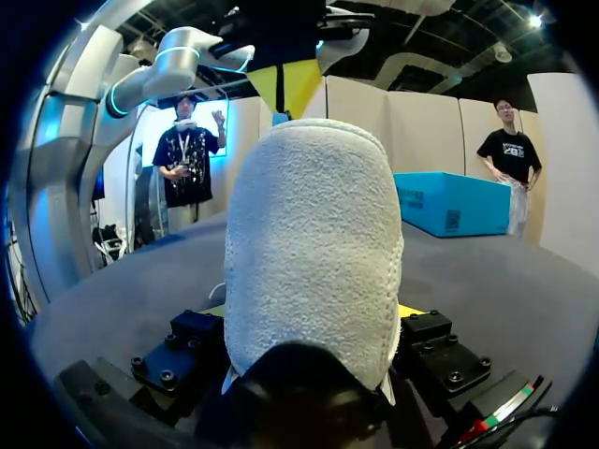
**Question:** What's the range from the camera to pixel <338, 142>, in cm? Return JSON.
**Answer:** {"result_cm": 6.4}

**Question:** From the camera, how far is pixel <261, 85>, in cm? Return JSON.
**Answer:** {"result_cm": 8.7}

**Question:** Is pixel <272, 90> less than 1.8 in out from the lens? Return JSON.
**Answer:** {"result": false}

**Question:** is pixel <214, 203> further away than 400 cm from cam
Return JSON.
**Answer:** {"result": false}

